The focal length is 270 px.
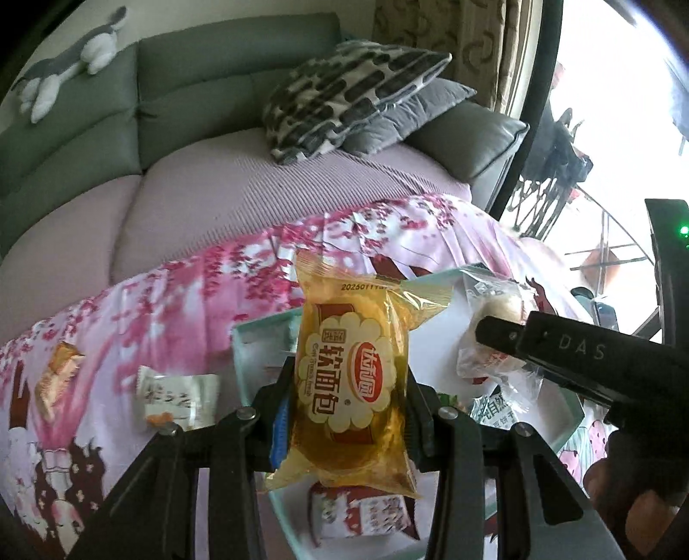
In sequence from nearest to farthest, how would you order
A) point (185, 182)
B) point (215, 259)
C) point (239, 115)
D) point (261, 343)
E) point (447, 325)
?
point (261, 343), point (447, 325), point (215, 259), point (185, 182), point (239, 115)

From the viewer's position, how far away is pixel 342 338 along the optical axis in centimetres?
9.4

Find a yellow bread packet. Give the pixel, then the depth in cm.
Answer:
(351, 384), 8.8 cm

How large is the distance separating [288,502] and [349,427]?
0.451 feet

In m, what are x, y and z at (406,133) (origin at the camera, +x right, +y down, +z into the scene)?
(0.146, -0.380, 0.521)

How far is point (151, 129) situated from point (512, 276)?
3.263 feet

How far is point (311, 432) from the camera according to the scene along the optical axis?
87 millimetres

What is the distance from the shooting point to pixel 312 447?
0.284ft

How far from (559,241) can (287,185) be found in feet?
4.796

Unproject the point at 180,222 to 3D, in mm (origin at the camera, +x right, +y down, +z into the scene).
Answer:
(-263, -119, 357)

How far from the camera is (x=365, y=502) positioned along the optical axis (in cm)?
13.9

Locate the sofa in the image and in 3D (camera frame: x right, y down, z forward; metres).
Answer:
[207,194], at (-0.241, -0.181, 0.399)

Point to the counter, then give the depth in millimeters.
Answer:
(224, 293), 271 millimeters

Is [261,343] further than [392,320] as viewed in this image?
Yes

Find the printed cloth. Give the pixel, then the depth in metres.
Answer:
(185, 310), 0.252 metres

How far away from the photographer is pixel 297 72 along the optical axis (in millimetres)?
453

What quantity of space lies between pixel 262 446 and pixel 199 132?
87.1 centimetres

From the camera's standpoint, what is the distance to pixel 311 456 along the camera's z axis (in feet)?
0.284

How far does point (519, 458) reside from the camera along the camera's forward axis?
0.172ft

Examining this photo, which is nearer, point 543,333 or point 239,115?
point 543,333

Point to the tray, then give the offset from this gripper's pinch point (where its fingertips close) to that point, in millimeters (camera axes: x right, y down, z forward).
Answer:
(259, 330), offset (-77, -4, 100)

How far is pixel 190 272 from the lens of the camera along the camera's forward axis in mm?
287
